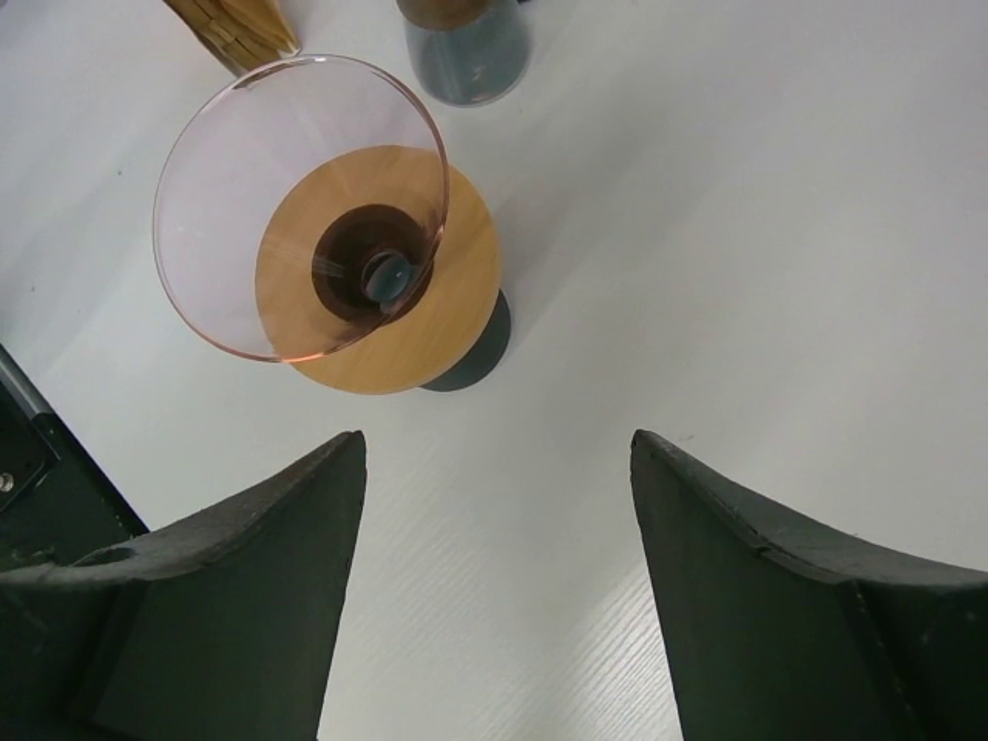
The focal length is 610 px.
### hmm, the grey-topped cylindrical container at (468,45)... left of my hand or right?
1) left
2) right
1

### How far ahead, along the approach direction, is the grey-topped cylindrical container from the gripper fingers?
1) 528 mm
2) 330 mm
2

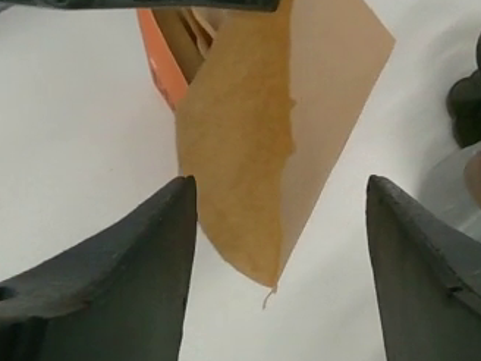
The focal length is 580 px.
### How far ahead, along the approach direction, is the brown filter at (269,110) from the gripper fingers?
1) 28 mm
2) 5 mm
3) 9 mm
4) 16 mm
1

